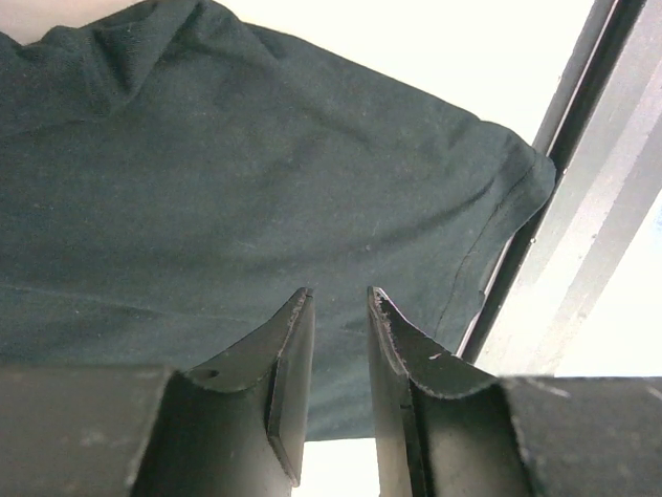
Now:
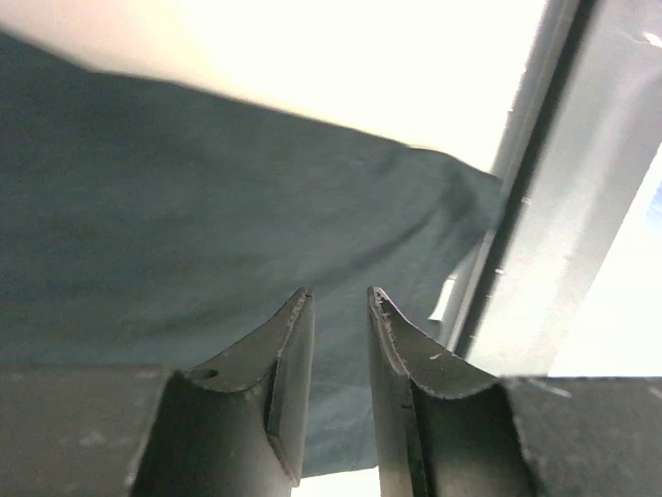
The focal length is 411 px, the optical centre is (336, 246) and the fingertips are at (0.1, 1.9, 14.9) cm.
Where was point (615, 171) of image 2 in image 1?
[646, 153]
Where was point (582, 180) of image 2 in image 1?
[616, 160]
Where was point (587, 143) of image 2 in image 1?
[624, 121]
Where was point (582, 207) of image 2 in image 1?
[613, 187]
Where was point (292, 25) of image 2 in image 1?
out of view
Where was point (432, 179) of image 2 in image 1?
[494, 150]
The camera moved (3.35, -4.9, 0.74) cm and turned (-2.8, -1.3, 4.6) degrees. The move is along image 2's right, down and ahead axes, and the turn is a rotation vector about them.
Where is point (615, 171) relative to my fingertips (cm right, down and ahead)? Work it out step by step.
Same point in image 1: (646, 153)
Lens distortion: small
With the camera's turn undone = (646, 153) rotated by (2.8, 1.3, -4.6) degrees = (656, 104)
Disparity in y = 104 - 171 = -67 px
Pixels from centre = 104 - 246 = -142 px
Depth = (focal length × move down - pixels from centre × move ahead) / disparity = (411 × (-4.9) - (-142) × 0.74) / (-67) = (-2013.9 - (-105.08)) / (-67) = -1908.82 / (-67) = 28.5 cm
Right of the camera ≈ 19.7 cm
Down from the camera ≈ -5.2 cm
Offset = (right, down, depth) - fingertips = (19.7, -5.2, 28.5) - (0.1, 1.9, 14.9) = (19.6, -7.1, 13.6) cm
Would the fingertips close on that exact spot? no
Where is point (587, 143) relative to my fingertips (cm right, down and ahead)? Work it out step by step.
Same point in image 1: (624, 121)
Lens distortion: small
With the camera's turn undone = (624, 121) rotated by (2.8, 1.3, -4.6) degrees = (631, 72)
Disparity in y = 72 - 143 = -71 px
Pixels from centre = 72 - 246 = -174 px
Depth = (focal length × move down - pixels from centre × move ahead) / disparity = (411 × (-4.9) - (-174) × 0.74) / (-71) = (-2013.9 - (-128.76)) / (-71) = -1885.14 / (-71) = 26.6 cm
Right of the camera ≈ 16.5 cm
Down from the camera ≈ -6.7 cm
Offset = (right, down, depth) - fingertips = (16.5, -6.7, 26.6) - (0.1, 1.9, 14.9) = (16.4, -8.6, 11.7) cm
Would the fingertips close on that exact spot? no
